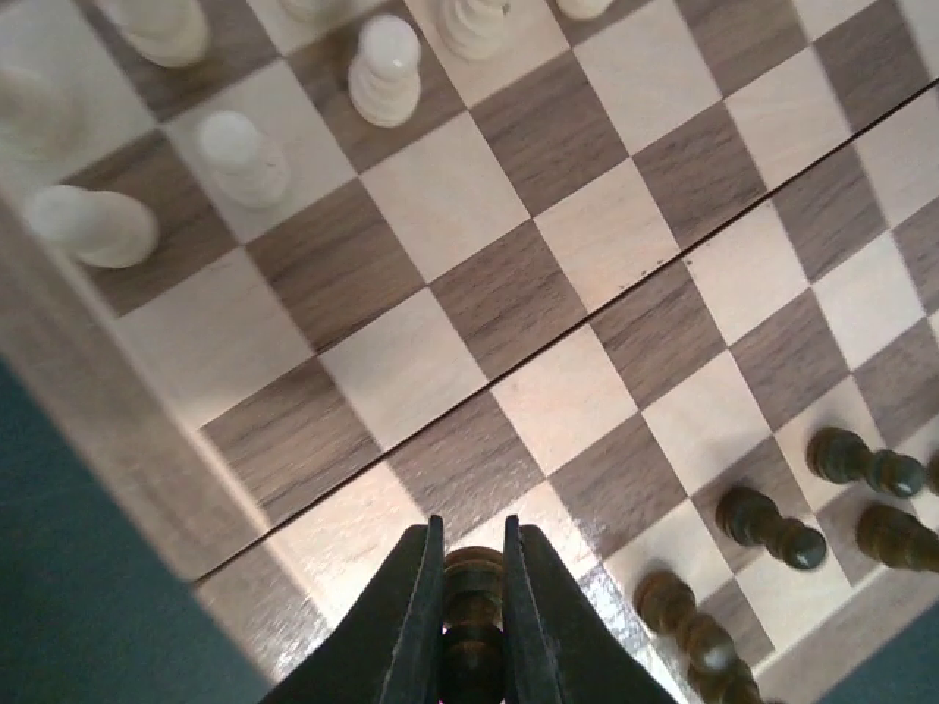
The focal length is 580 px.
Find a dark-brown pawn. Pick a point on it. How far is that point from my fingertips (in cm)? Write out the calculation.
Where the fingertips would meet: at (475, 553), depth ≈ 9.6 cm
Dark-brown pawn: at (663, 600), depth ≈ 15.1 cm
Ahead = object depth - fingertip depth = 15.1 - 9.6 = 5.5 cm
Right of the fingertips ≈ 5.0 cm
Down from the fingertips ≈ 3.2 cm
Distance = √(ahead² + right² + down²) = √(5.5² + 5.0² + 3.2²) = 8.1 cm
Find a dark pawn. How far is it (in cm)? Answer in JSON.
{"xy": [748, 514], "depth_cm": 15.2}
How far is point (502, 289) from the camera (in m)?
0.141
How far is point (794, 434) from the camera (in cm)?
16.4
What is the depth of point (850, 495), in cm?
17.1
